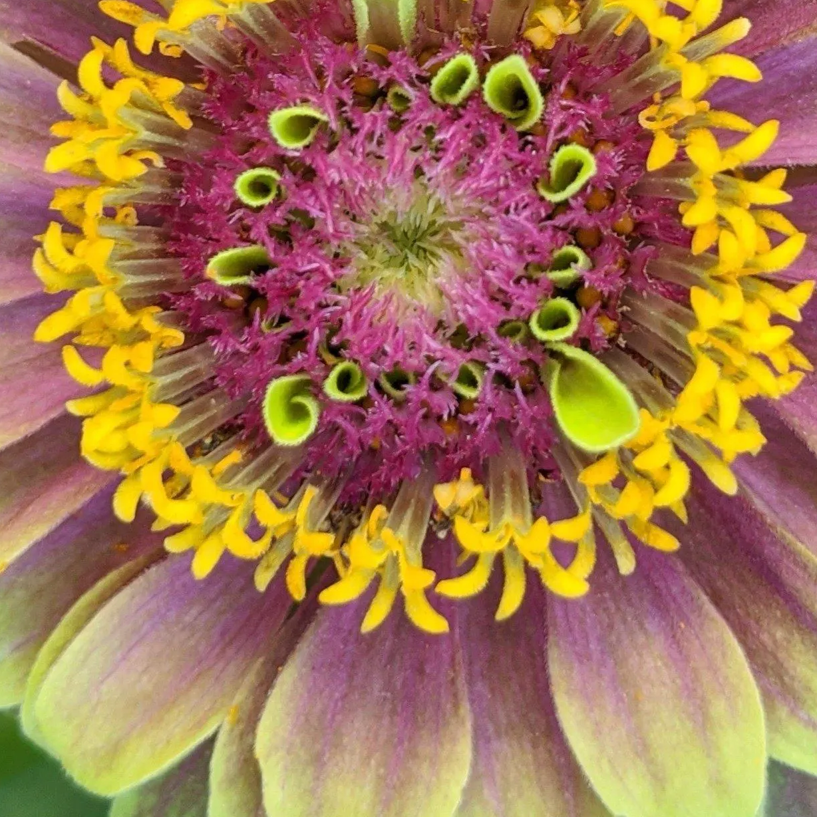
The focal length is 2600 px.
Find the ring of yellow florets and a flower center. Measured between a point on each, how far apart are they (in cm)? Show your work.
Ring of yellow florets: at (460, 0), depth ≈ 14.6 cm
Flower center: at (413, 239), depth ≈ 14.6 cm
Gap in the image plane ≈ 1.4 cm
Depth gap = 14.6 − 14.6 = 0.0 cm
Straight-line distance = √(gap in the image plane² + depth gap²) = √(1.4² + 0.0²) = 1.4 cm
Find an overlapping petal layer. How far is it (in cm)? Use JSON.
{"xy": [599, 575], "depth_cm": 14.5}
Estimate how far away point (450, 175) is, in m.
0.145
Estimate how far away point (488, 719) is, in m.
0.146
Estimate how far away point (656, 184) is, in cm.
14.4
